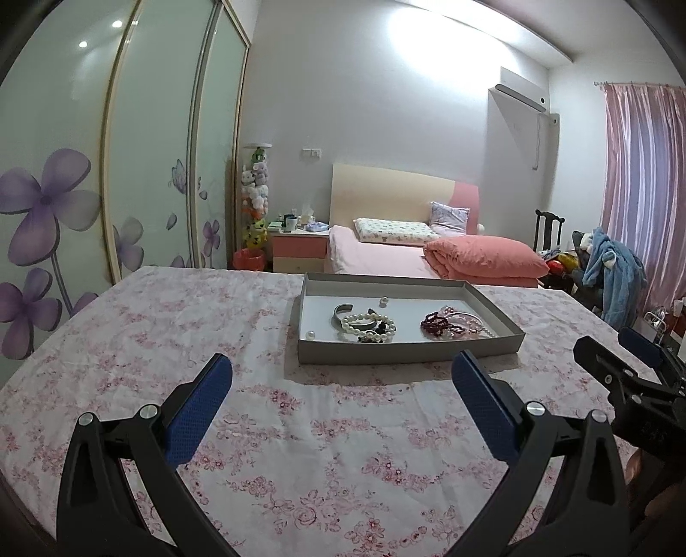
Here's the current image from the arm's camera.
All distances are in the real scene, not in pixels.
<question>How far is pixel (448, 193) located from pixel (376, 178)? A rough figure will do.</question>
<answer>0.7 m</answer>
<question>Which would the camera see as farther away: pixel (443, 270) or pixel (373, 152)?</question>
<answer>pixel (373, 152)</answer>
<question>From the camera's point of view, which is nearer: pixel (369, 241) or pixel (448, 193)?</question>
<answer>pixel (369, 241)</answer>
